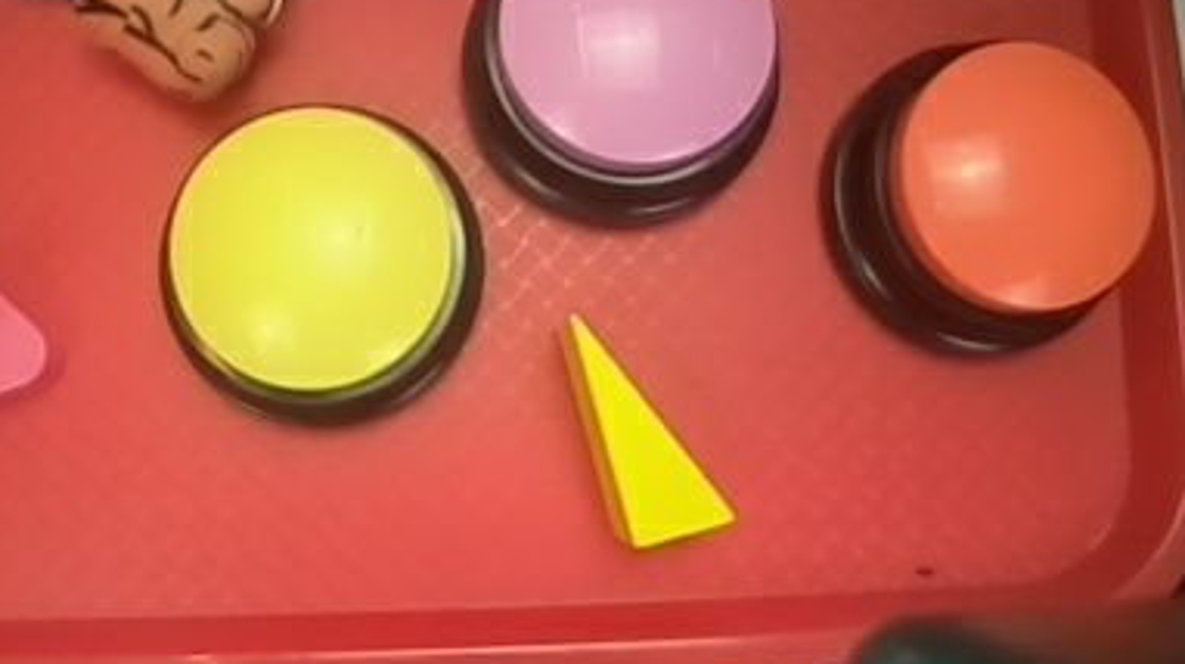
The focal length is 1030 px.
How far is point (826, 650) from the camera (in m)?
0.270
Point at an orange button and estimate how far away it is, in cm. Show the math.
Position in the image: (1022, 150)
Opposite edges: (1025, 44), (1025, 311)
Size in the image = 311 − 44 = 267 px
Real size ≈ 7.1 cm
Distance from the camera = focal length × real size ÷ size in the image = 1030 × 7.1 ÷ 267 = 27.4 cm
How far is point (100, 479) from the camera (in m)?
0.280
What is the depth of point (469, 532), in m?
0.284
